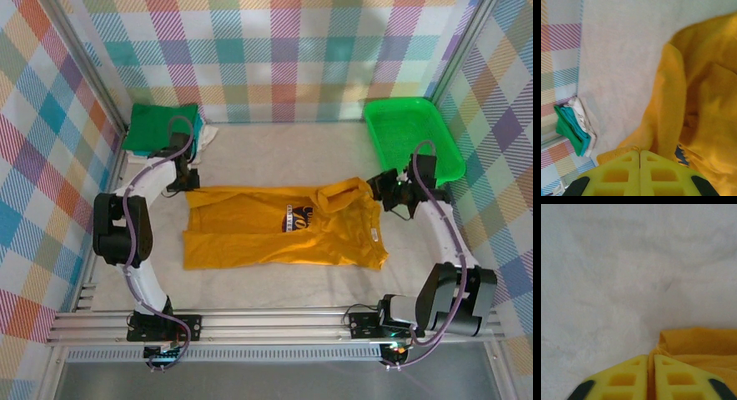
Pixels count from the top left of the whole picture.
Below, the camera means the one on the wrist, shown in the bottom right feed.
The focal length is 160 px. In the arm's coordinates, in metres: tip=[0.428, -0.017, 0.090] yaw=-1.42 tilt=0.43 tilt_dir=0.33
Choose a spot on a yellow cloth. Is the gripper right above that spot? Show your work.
Yellow cloth: at (725, 351)
Going straight down, the gripper lands at: (655, 335)
Error right in the image ~ 0.065 m
Error up in the image ~ -0.013 m
Image right, in the arm's axes = (cos(yaw), sin(yaw)) = (cos(-1.42), sin(-1.42)) = (0.150, -0.989)
Image up, in the arm's axes = (-sin(yaw), cos(yaw)) = (0.989, 0.150)
Move = error right * image right + error up * image up = 0.065 * (0.150, -0.989) + (-0.013) * (0.989, 0.150) = (-0.003, -0.066) m
New position = tip + move = (0.428, -0.017) + (-0.003, -0.066) = (0.425, -0.083) m
Distance to move = sqrt((-0.003)**2 + (-0.066)**2) = 0.066 m
Lined up (within 0.02 m)? 0.066 >= 0.02, so no
